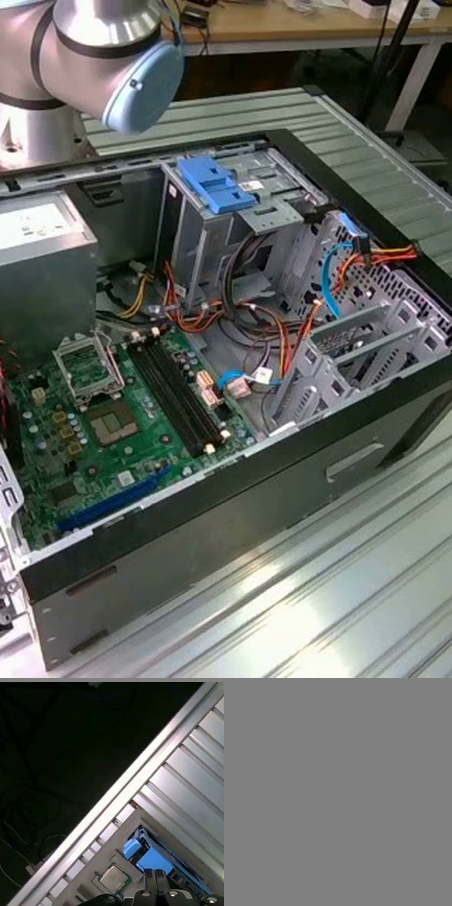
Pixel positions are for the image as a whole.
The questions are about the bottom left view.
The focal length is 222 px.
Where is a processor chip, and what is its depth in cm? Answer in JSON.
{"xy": [113, 877], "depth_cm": 32.8}
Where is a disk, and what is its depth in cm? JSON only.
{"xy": [148, 860], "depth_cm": 19.2}
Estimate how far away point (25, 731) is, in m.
1.200
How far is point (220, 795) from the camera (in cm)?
35.0
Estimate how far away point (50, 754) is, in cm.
120.0
